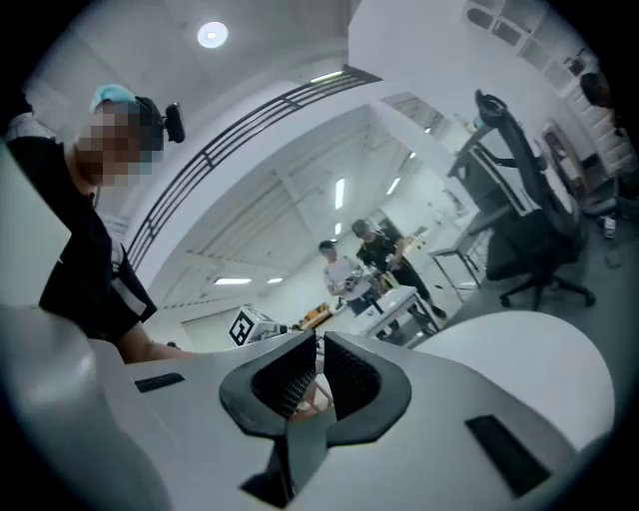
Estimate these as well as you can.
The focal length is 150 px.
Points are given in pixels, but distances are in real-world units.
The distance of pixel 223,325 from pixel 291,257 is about 10.4 feet.
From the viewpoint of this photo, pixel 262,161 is 4.5 feet away.
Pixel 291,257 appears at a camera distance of 17.7 feet.
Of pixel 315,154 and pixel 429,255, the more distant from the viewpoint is pixel 315,154.
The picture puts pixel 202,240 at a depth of 6.4 feet.
